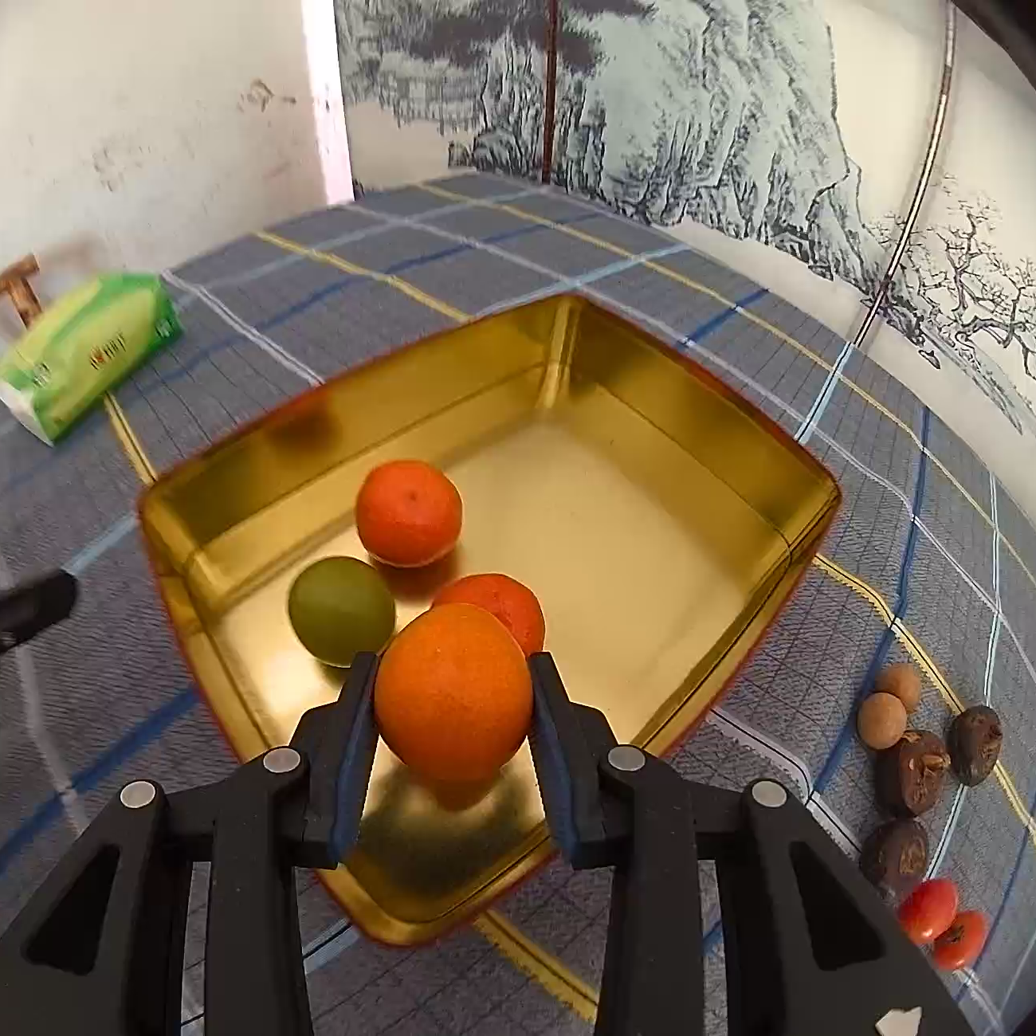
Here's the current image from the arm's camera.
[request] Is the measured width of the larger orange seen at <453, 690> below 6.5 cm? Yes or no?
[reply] yes
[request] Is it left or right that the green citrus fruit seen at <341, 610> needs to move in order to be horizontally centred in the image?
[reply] right
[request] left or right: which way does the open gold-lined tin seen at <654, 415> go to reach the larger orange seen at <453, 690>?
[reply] left
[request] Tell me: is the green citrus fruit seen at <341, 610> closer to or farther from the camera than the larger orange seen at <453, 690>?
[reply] farther
